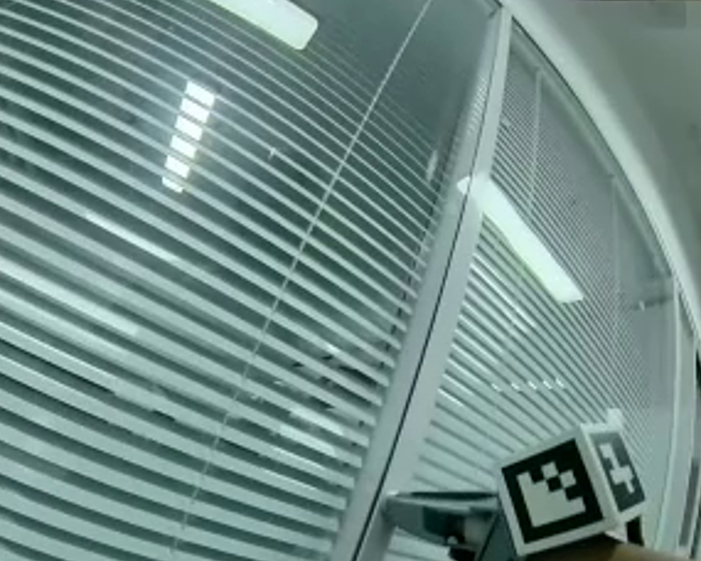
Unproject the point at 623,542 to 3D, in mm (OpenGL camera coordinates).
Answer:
(173, -144, -161)

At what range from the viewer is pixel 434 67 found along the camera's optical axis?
23.32 inches

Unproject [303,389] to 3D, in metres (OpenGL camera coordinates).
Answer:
(-0.043, -0.101, -0.333)

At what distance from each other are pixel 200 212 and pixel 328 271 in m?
0.135

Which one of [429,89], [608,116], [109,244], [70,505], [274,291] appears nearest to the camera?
[70,505]

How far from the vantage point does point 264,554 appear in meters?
0.260

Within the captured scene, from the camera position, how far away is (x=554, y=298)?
603 mm

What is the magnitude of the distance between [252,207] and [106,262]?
0.464 ft

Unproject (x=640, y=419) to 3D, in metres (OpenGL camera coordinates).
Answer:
(0.717, -0.288, -0.744)

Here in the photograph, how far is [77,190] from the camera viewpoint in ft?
0.912

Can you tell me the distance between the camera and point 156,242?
0.302 m

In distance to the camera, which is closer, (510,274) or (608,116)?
(510,274)

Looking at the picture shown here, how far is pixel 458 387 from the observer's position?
0.431m

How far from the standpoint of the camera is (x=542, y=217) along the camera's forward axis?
2.116 feet

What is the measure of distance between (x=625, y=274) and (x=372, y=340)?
0.799 meters

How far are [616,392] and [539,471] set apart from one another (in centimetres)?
67.2

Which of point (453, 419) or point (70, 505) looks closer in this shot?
point (70, 505)

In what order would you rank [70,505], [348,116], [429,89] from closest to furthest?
[70,505]
[348,116]
[429,89]

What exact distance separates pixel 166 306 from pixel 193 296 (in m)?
0.024

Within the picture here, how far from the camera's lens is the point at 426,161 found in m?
0.508

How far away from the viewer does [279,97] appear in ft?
1.354

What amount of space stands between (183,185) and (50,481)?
27.2 cm

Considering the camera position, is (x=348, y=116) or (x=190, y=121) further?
(x=348, y=116)
